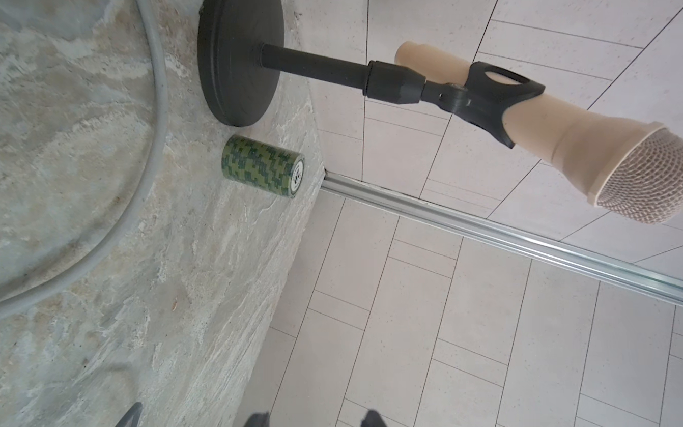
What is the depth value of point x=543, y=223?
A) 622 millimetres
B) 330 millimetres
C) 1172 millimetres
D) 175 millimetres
A
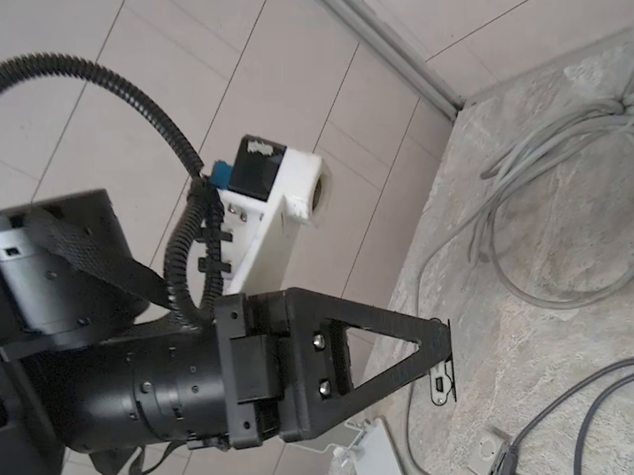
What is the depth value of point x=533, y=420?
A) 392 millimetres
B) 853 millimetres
A
